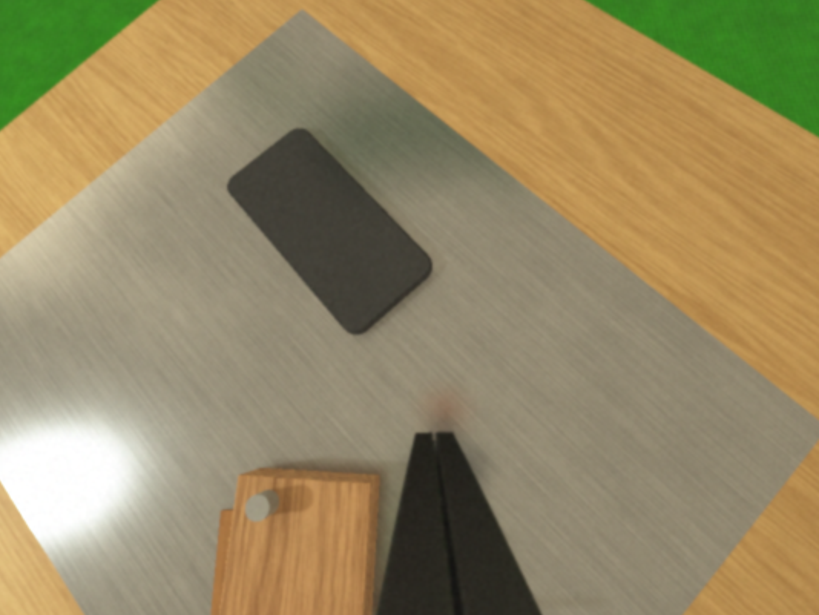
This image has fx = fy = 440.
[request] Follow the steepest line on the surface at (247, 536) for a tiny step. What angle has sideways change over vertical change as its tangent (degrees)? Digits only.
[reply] 90
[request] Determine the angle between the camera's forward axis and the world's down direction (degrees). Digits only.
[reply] 13
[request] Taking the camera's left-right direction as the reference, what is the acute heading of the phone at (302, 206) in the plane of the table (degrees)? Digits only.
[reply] 49
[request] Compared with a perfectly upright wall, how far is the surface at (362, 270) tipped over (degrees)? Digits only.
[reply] 90
